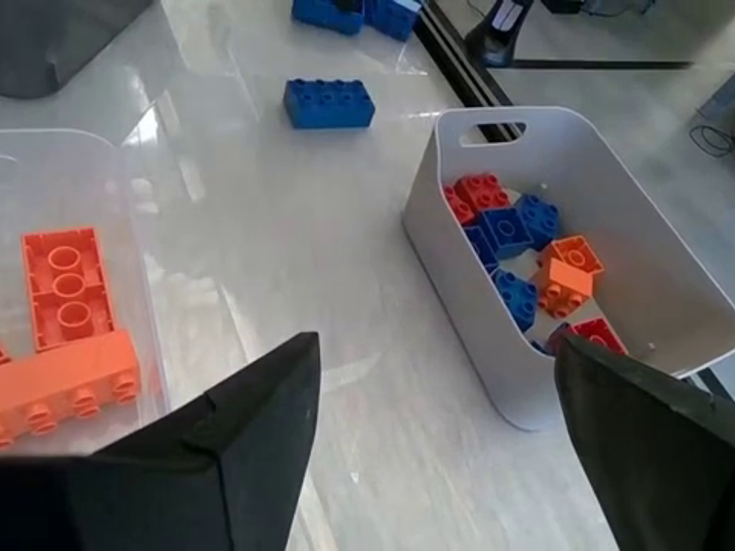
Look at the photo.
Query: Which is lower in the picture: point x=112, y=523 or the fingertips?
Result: point x=112, y=523
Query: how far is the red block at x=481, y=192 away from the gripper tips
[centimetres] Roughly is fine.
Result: 27 centimetres
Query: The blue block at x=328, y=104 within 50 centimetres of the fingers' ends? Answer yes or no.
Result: yes
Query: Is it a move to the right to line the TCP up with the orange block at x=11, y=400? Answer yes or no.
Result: no
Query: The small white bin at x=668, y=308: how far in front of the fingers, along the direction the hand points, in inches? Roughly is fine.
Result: 8 inches
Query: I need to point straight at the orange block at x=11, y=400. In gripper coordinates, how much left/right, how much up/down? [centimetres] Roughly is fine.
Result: left 15 centimetres and down 5 centimetres
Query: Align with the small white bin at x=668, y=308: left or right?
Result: right
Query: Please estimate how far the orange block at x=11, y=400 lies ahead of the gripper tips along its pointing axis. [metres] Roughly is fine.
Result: 0.06 metres
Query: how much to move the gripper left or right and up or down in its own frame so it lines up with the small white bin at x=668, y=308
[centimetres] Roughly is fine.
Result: right 17 centimetres and down 8 centimetres
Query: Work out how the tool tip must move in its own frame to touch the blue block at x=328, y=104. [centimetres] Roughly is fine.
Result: left 6 centimetres, up 4 centimetres and forward 30 centimetres
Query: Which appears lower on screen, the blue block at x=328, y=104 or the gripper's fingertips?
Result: the gripper's fingertips
